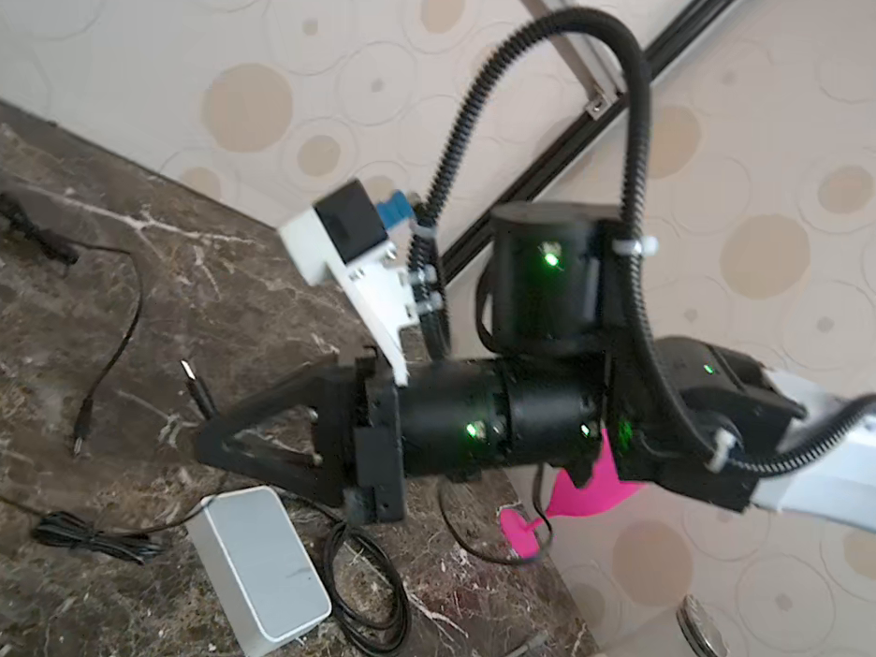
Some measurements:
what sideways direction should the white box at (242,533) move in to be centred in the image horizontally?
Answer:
right
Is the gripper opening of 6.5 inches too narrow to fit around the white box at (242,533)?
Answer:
no
